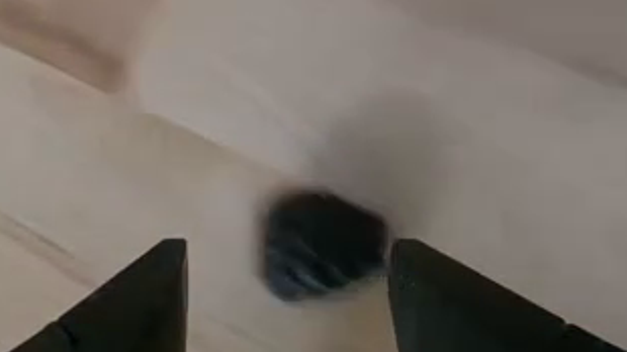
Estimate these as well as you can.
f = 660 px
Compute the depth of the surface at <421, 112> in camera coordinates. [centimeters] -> 14.2 centimeters
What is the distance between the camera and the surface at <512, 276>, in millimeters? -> 136 millimeters
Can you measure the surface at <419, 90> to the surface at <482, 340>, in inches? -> 2.9 inches
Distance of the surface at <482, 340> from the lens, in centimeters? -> 7.8 centimeters
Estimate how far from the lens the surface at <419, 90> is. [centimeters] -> 14.2 centimeters
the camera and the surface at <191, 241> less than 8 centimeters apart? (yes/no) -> no
